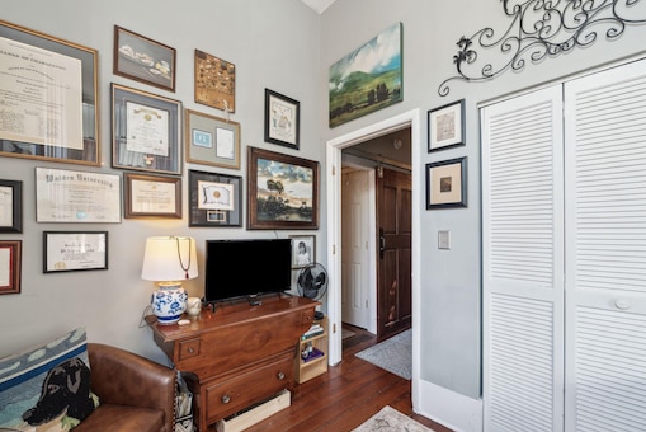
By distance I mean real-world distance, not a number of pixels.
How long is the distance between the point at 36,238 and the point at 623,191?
117 inches

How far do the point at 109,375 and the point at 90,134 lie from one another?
1.37 meters

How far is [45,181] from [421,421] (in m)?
2.76

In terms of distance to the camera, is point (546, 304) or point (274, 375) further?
point (274, 375)

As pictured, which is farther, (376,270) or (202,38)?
(376,270)

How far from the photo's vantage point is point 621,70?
136cm

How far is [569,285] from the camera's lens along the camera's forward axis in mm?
1451

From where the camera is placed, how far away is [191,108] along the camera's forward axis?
2102mm

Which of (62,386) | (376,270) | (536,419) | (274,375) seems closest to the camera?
(62,386)

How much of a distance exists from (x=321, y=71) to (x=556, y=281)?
2.64 meters

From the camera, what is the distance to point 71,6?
1693 millimetres

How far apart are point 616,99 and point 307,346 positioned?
8.35 ft

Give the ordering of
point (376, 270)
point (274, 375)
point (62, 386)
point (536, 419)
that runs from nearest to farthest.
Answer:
point (62, 386), point (536, 419), point (274, 375), point (376, 270)

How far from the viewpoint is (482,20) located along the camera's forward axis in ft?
5.97

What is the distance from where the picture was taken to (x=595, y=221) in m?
1.39

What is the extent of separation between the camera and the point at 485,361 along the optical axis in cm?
172

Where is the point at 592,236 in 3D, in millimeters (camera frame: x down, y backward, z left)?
(108, -1402, -1325)

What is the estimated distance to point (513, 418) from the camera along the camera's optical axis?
5.26 ft

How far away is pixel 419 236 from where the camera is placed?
2046mm

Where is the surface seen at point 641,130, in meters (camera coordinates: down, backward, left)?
(-0.38, -1.30, -1.43)

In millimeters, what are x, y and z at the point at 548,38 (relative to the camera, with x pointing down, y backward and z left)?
(-934, -1559, -1199)

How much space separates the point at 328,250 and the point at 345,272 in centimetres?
117

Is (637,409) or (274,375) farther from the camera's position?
(274,375)
